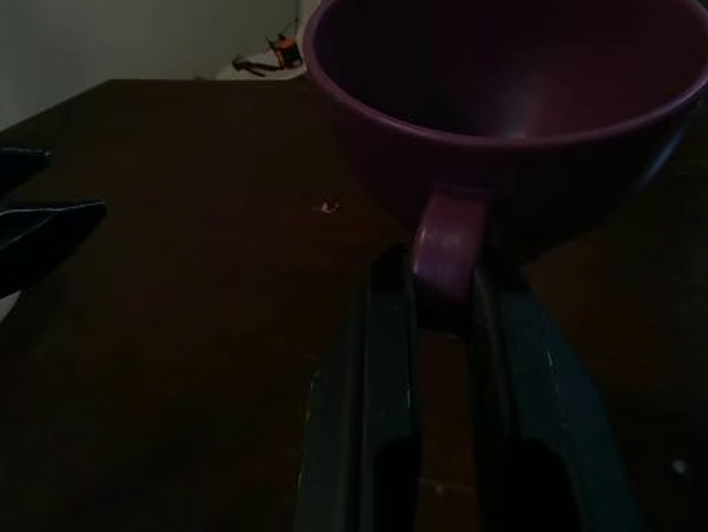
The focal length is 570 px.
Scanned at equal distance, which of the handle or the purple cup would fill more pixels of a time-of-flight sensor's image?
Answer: the purple cup
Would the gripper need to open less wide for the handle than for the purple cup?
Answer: yes
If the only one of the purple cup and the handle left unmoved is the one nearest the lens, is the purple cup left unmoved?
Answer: no
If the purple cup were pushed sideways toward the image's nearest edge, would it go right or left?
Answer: right
